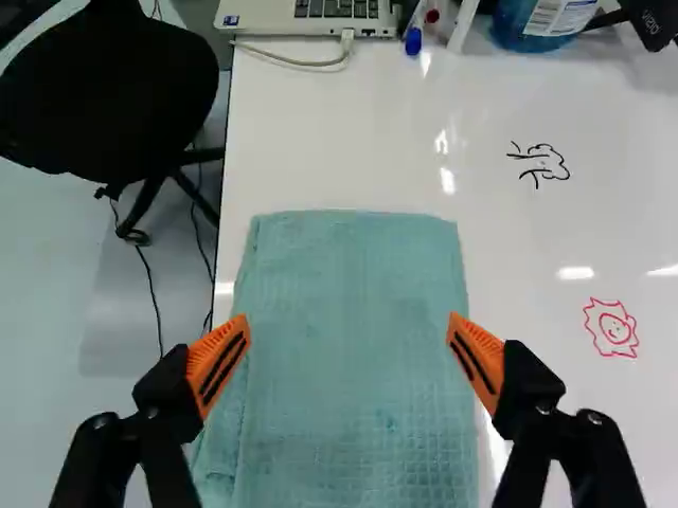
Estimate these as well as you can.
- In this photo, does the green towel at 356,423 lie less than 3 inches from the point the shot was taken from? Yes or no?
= no
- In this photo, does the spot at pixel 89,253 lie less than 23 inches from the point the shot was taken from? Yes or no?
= no
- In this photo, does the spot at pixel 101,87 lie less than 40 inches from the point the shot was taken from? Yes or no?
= yes
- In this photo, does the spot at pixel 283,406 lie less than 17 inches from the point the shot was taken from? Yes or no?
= yes
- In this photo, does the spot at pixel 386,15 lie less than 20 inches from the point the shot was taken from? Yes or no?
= yes
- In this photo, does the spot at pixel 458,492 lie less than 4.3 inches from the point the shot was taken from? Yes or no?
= no
